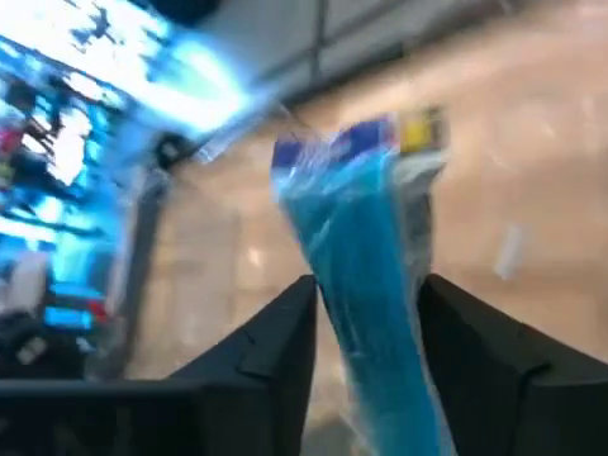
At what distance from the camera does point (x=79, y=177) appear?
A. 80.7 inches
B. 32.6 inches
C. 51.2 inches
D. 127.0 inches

D. 127.0 inches

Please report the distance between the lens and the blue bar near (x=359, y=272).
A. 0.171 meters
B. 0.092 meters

B. 0.092 meters

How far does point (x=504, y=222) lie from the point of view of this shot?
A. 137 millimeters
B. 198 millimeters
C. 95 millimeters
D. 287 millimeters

D. 287 millimeters

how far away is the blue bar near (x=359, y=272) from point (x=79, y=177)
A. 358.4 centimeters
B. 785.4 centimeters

A. 358.4 centimeters

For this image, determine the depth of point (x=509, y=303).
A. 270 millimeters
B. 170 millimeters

A. 270 millimeters

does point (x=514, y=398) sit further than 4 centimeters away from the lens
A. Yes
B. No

A. Yes

